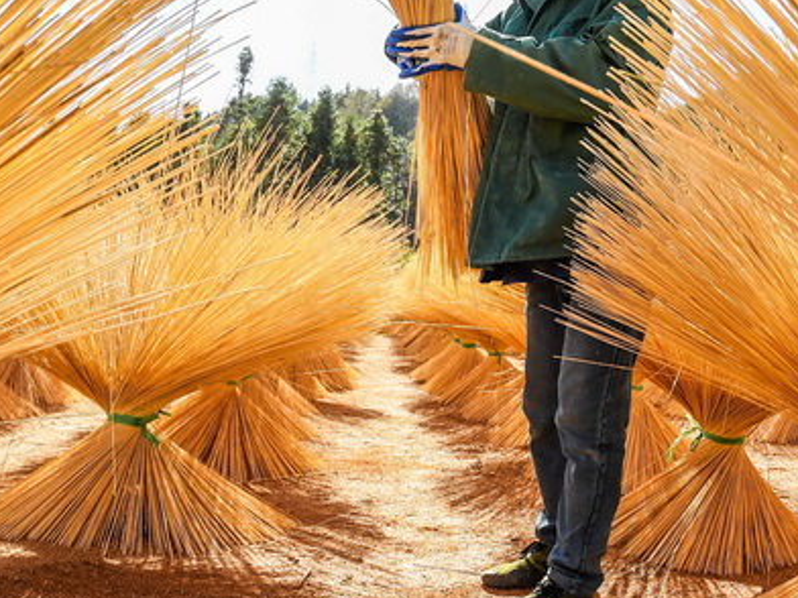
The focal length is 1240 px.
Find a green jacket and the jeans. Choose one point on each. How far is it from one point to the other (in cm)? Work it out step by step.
Green jacket: pixel (546, 104), depth ≈ 260.5 cm
Jeans: pixel (577, 428), depth ≈ 272.8 cm
Gap in the image plane ≈ 69.7 cm
Depth gap = 272.8 − 260.5 = 12.3 cm
Total distance = √(gap in the image plane² + depth gap²) = √(69.7² + 12.3²) = 70.8 cm
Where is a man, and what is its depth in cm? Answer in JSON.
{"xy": [534, 208], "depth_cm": 273.9}
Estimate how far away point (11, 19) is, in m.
1.617
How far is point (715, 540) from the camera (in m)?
3.351
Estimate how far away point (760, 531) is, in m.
3.400
